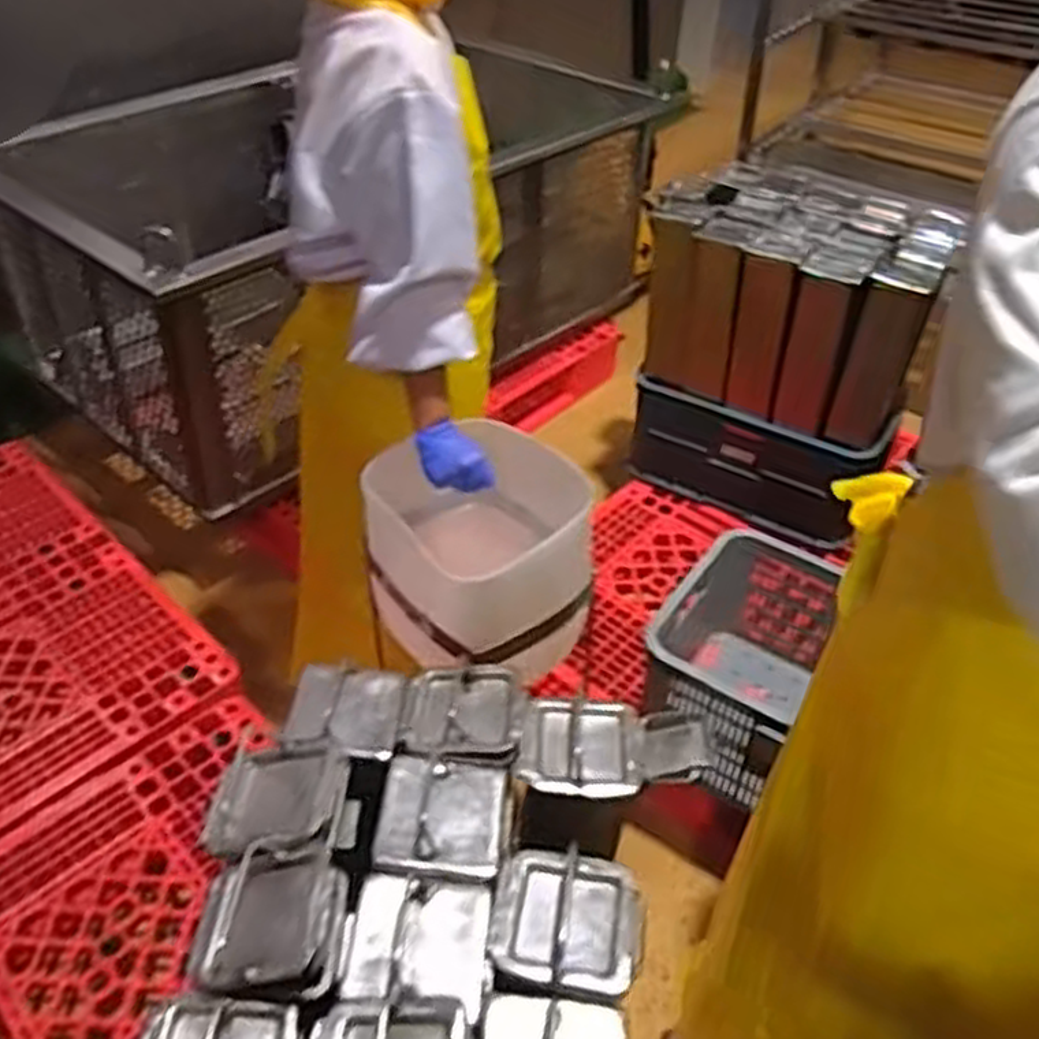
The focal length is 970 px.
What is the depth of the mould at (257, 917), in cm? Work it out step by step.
Opposite edges: (193, 935), (340, 935)
True span: about 11.7 cm
Span in pixels = 340 - 193 = 147 px
Depth = focal length * true span / span in pixels = 970 * 11.7 / 147 = 77.2 cm
